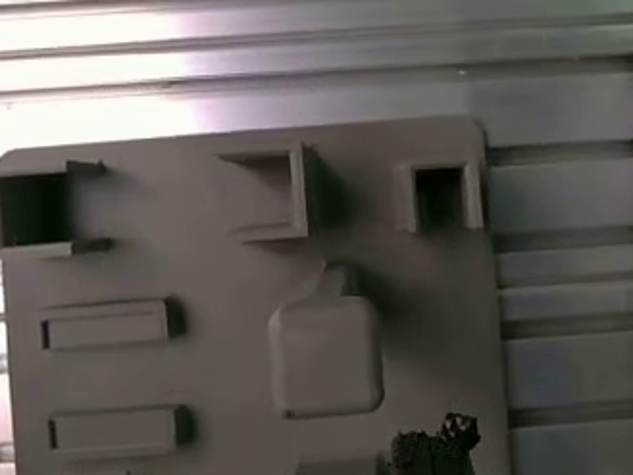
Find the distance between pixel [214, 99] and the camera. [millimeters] 347 mm
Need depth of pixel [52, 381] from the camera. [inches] 13.9 in
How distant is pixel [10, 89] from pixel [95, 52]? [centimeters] 4.2 cm
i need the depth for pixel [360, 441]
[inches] 13.6 in
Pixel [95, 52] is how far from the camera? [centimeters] 35.0 cm
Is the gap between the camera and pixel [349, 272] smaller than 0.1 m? no
